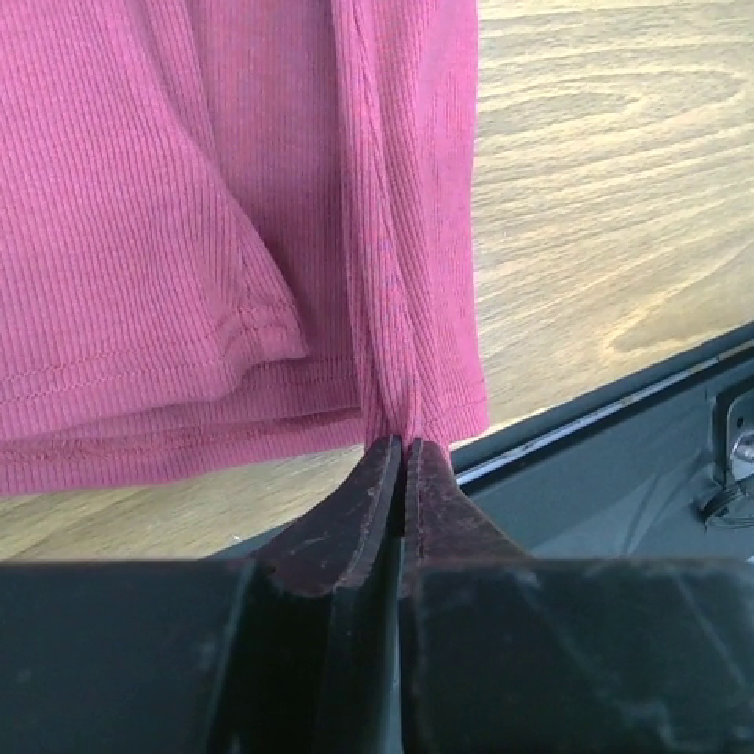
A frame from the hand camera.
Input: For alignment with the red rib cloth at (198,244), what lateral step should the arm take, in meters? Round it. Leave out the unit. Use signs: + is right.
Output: -0.05
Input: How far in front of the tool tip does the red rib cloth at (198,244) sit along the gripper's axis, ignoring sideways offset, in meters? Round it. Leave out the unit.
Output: 0.04
